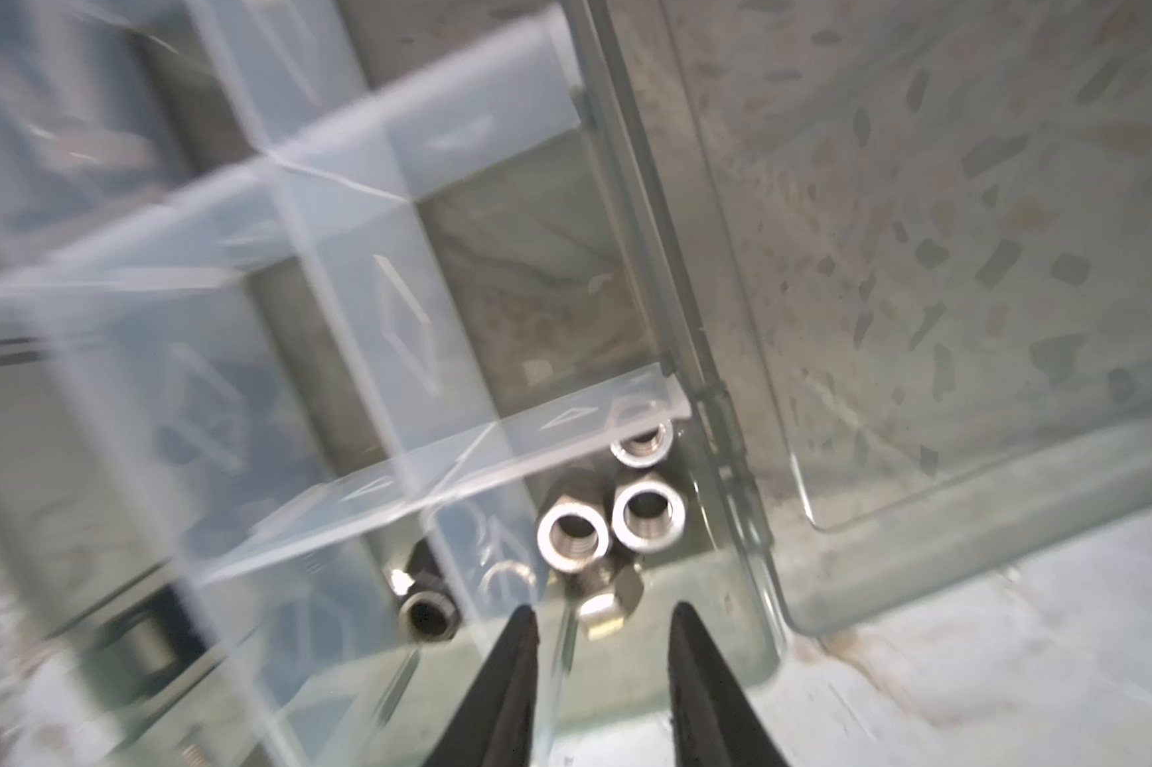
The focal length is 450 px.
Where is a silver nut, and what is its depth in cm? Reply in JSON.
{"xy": [611, 586], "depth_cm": 15.1}
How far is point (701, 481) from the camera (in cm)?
15.5
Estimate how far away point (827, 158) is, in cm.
13.3
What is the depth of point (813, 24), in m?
0.126
